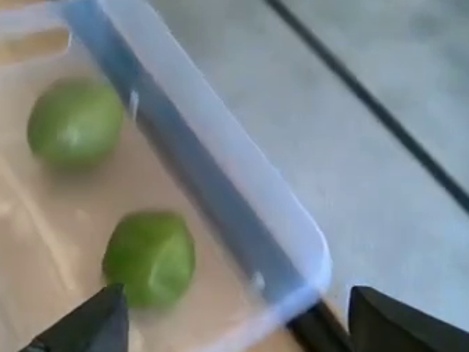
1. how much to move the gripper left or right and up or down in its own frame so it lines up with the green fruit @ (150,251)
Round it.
The alignment correction needed for the green fruit @ (150,251) in the end effector's frame is 0.04 m to the left and 0.03 m down.
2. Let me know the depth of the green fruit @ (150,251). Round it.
The camera's distance to the green fruit @ (150,251) comes out to 0.22 m.
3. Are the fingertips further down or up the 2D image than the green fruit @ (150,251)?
In the 2D image, the fingertips appear further down.
